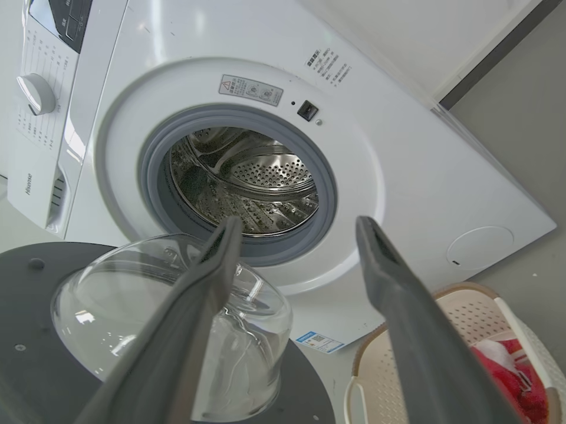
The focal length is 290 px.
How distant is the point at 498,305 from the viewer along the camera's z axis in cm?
37.2

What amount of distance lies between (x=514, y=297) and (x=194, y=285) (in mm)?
621

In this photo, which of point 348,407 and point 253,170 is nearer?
point 348,407

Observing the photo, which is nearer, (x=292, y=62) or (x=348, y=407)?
(x=292, y=62)

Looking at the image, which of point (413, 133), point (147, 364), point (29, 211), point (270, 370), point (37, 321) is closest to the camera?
point (147, 364)

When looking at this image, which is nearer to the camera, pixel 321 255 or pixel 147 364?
pixel 147 364

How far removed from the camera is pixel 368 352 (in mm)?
555

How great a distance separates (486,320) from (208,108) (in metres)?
0.54

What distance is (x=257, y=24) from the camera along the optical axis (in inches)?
12.81

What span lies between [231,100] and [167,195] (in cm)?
24.5

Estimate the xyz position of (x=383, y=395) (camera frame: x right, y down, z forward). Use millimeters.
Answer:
(187, 343, 532)

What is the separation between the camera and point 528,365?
15.53 inches

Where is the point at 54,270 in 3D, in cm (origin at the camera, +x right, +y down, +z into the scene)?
(-26.7, 6.9, 34.2)

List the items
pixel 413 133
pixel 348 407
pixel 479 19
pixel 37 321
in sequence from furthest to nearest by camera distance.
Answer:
pixel 479 19 > pixel 348 407 > pixel 413 133 > pixel 37 321

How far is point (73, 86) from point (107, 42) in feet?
0.30

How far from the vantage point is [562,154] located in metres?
0.54

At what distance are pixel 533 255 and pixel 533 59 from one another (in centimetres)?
55.2

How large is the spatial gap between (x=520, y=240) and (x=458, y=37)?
0.62m

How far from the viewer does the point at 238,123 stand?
1.389 feet

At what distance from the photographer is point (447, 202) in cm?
45.2

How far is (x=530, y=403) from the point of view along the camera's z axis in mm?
355

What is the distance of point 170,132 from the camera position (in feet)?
1.45

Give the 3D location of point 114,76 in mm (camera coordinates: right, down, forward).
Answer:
(-222, -178, 383)
